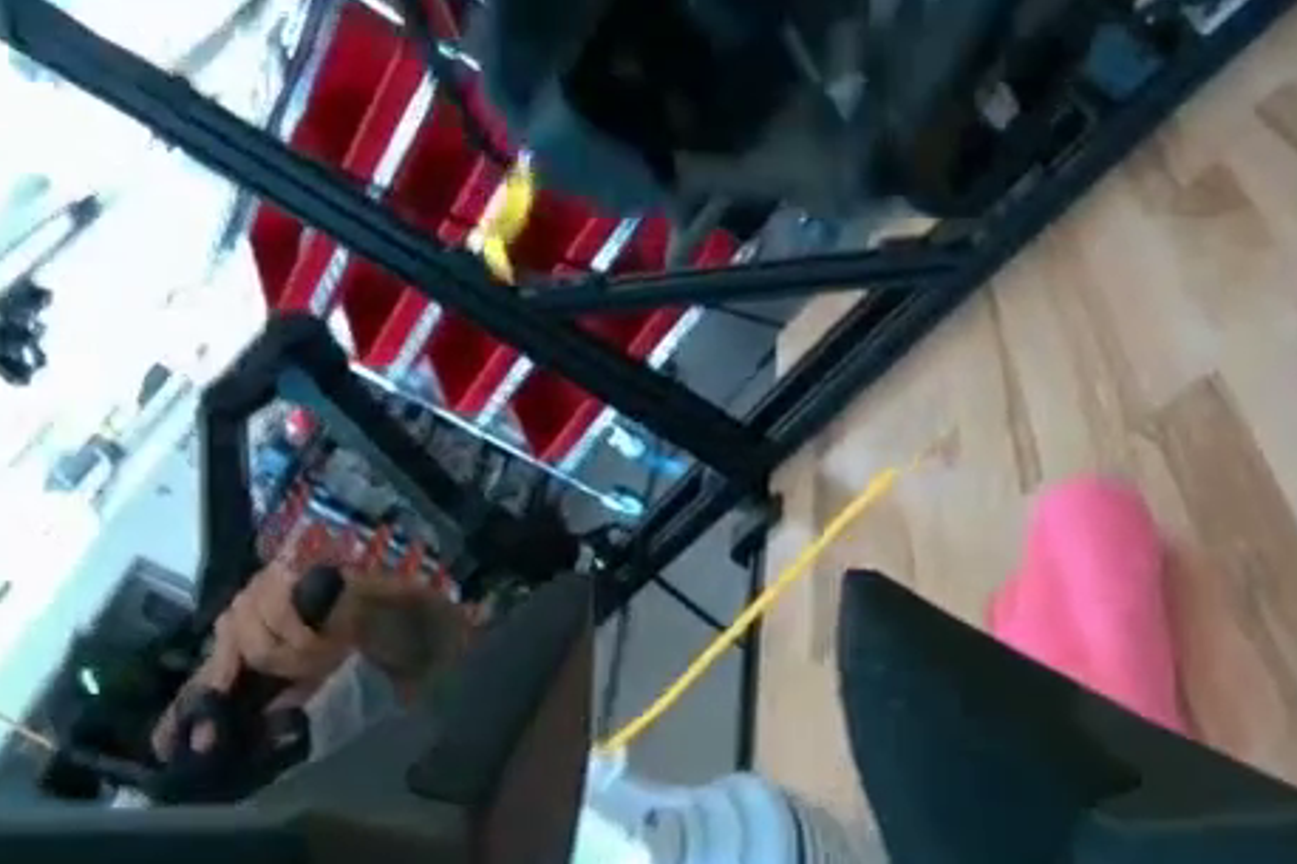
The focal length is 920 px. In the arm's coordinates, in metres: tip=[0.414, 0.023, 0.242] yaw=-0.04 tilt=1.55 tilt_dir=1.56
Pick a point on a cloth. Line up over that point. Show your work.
Cloth: at (1100, 596)
Spot straight below the gripper: below the image
Error right in the image ~ -0.005 m
Error up in the image ~ 0.197 m
Image right, in the arm's axes = (cos(yaw), sin(yaw)) = (cos(-0.04), sin(-0.04)) = (0.999, -0.040)
Image up, in the arm's axes = (-sin(yaw), cos(yaw)) = (0.040, 0.999)
Move = error right * image right + error up * image up = -0.005 * (0.999, -0.040) + 0.197 * (0.040, 0.999) = (0.003, 0.197) m
Goal = tip + move = (0.414, 0.023) + (0.003, 0.197) = (0.417, 0.220) m
Length of the move = sqrt(0.003**2 + 0.197**2) = 0.197 m
Lined up before moving (within 0.02 m)? 0.197 >= 0.02, so no
